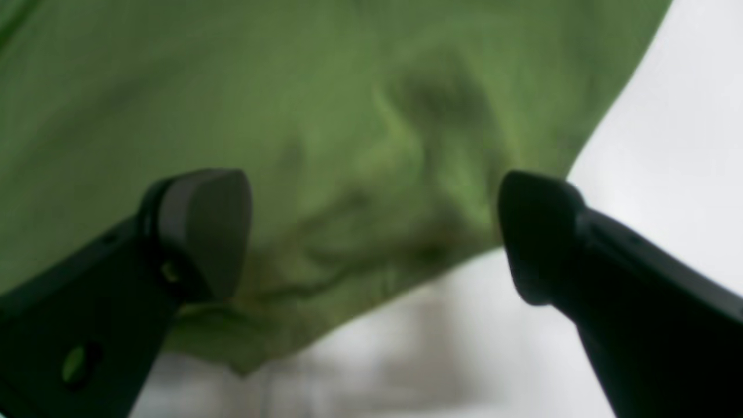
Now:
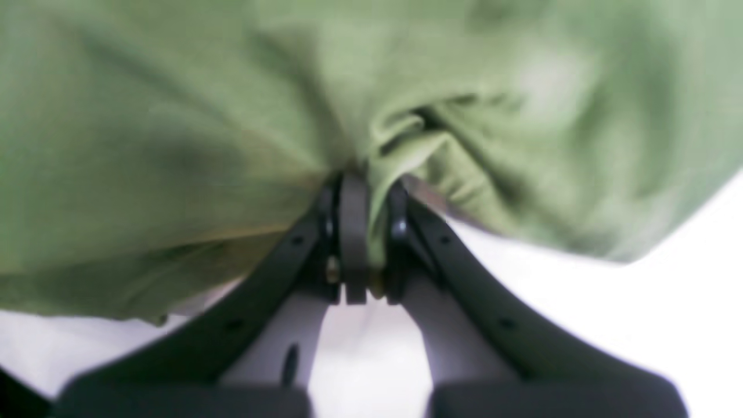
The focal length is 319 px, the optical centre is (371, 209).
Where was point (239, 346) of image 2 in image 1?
on the gripper
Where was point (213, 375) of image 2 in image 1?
on the gripper
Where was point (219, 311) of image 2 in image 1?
on the gripper
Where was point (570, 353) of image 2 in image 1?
on the gripper
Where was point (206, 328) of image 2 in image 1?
on the gripper
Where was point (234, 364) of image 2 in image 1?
on the gripper
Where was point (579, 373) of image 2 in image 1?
on the gripper
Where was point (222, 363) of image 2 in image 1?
on the gripper
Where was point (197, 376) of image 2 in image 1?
on the gripper
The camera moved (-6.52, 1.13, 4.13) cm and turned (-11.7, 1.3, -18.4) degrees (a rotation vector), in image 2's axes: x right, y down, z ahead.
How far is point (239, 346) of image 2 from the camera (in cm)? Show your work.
Same point in image 1: it moves with the camera, so can't triangulate
Depth by eye: about 5.2 cm
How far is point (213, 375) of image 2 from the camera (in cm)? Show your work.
Same point in image 1: it moves with the camera, so can't triangulate
Depth by eye: about 4.7 cm
